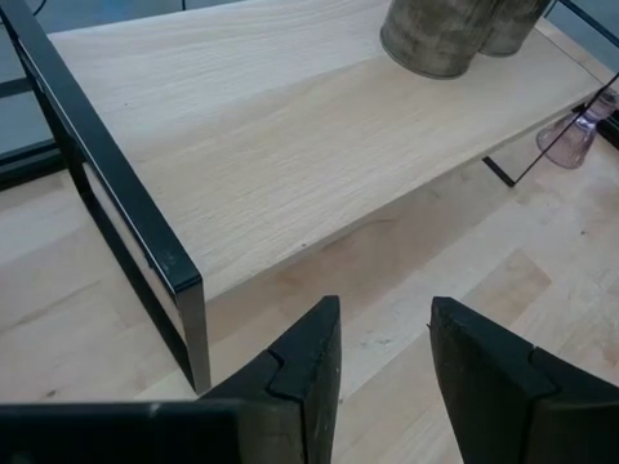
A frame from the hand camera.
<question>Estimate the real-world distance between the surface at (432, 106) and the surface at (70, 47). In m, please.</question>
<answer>0.233</answer>
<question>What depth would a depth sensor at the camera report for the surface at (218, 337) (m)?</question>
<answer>0.330</answer>
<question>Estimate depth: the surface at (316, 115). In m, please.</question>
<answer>0.267</answer>
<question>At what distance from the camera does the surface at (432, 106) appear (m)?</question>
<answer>0.294</answer>
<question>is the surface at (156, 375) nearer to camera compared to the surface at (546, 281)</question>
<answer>yes</answer>
